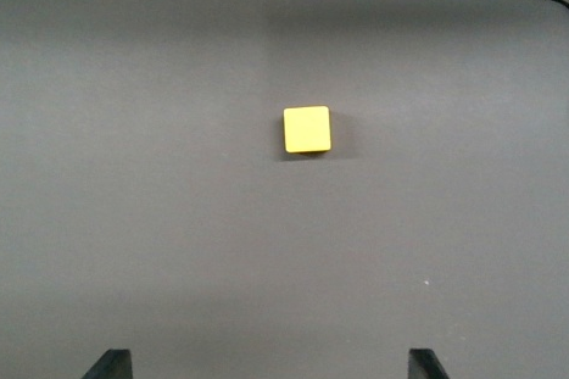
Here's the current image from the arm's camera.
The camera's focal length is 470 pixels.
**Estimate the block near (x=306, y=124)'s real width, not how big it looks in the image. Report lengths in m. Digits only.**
0.051

